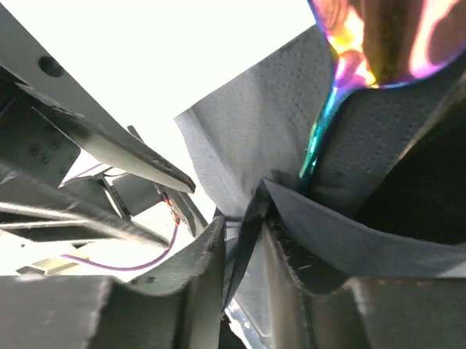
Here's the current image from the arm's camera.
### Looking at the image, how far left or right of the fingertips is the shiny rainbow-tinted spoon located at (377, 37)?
2.5 centimeters right.

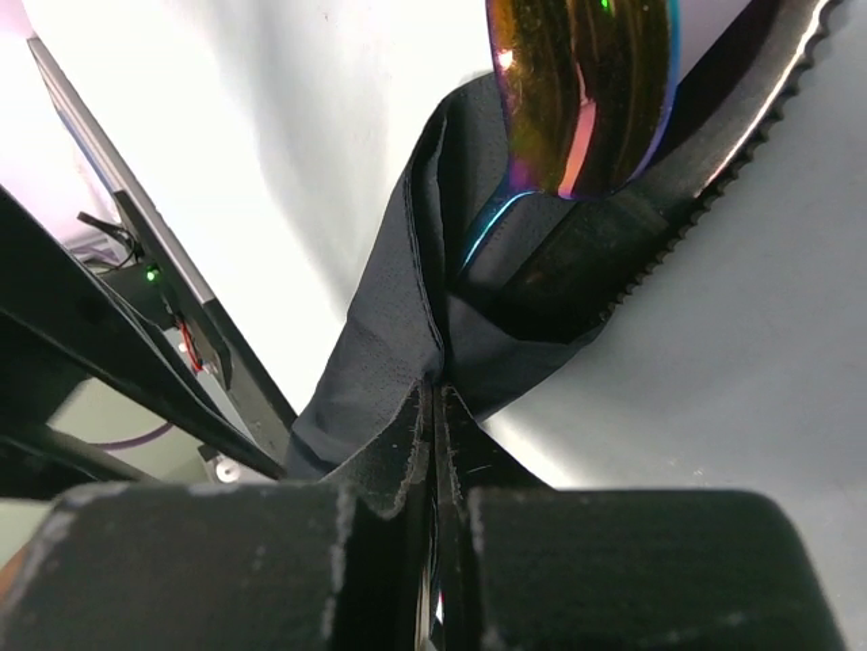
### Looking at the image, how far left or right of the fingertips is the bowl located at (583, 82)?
2.2 centimeters right.

